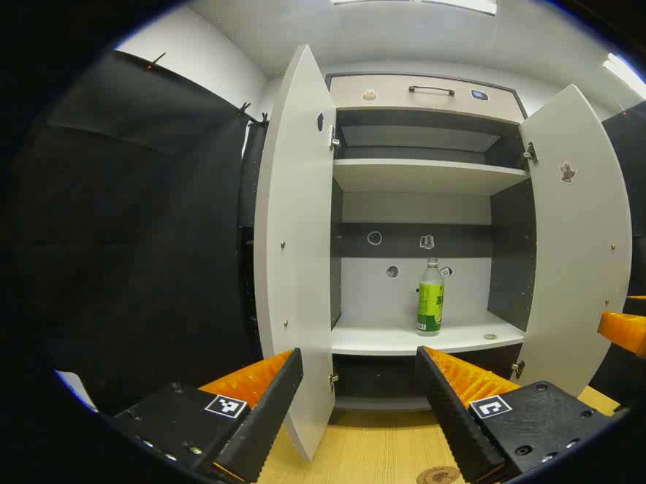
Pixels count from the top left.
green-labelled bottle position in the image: (430, 298)
